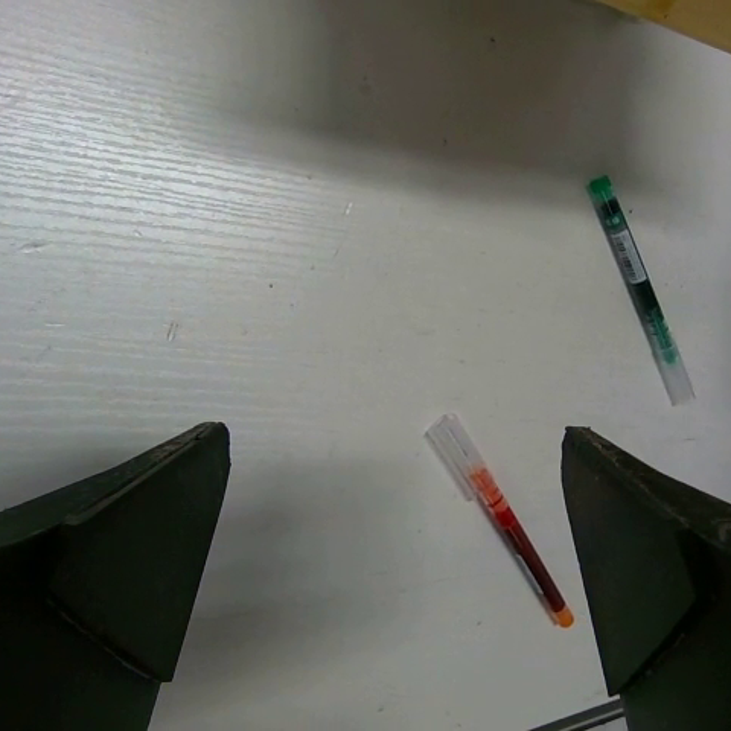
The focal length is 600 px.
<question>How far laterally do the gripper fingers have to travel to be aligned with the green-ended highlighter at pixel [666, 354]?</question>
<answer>Right by 14.8 cm</answer>
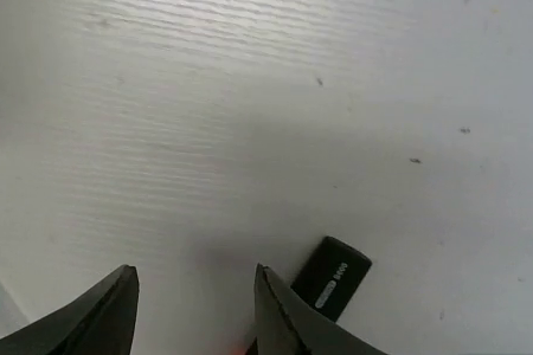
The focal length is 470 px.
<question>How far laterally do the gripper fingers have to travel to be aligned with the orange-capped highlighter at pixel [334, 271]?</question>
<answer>Right by 5.7 cm</answer>
